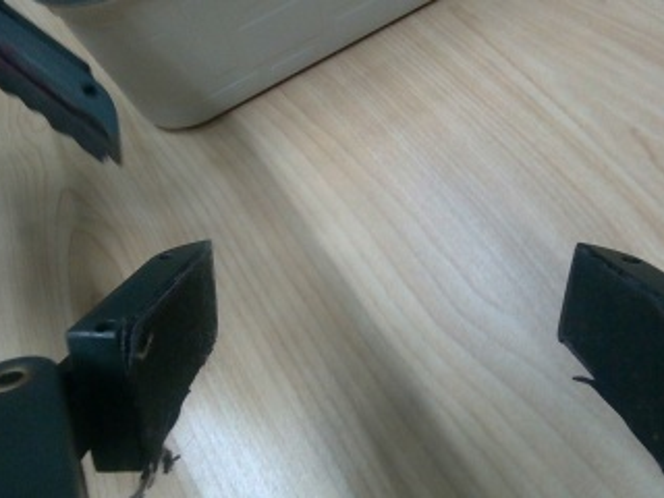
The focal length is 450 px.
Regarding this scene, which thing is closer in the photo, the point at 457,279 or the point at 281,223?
the point at 457,279

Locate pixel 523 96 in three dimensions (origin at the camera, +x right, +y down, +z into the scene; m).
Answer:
(0.088, -0.069, 0.202)

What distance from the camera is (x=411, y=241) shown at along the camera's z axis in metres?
0.18

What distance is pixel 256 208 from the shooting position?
19.7cm

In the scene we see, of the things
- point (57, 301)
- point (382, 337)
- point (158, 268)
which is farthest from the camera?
point (57, 301)

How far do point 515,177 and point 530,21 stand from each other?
0.10 meters

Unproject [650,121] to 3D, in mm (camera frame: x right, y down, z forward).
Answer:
(134, -54, 184)

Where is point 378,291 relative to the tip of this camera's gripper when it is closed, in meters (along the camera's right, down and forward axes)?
(0.006, 0.007, 0.057)

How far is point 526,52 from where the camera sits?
0.21 m

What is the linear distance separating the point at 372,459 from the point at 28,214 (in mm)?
194

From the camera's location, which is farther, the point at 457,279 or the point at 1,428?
the point at 457,279

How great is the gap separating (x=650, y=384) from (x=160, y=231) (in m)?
0.18

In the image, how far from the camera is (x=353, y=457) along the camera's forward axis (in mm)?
143

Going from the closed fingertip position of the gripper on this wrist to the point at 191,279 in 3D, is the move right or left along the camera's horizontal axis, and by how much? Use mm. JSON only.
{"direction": "left", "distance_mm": 37}

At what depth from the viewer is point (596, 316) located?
3.26 inches

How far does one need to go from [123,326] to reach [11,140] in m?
0.24

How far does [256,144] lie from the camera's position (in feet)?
0.71

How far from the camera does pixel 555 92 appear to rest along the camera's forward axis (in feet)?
0.66

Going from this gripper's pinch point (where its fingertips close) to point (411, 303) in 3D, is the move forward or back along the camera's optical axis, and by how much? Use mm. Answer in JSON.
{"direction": "forward", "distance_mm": 53}

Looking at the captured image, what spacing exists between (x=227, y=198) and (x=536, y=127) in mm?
139

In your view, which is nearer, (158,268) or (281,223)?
(158,268)

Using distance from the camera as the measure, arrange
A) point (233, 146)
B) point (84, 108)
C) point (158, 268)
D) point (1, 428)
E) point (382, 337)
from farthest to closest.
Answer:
point (233, 146) > point (382, 337) > point (84, 108) > point (158, 268) > point (1, 428)

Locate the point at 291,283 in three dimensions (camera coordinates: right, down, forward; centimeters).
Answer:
(-1.6, 1.3, 17.7)

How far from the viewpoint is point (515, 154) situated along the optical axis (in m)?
0.19

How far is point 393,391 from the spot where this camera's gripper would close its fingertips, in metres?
0.06

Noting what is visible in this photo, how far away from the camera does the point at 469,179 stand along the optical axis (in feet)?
0.61

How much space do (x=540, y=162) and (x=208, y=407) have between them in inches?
6.33
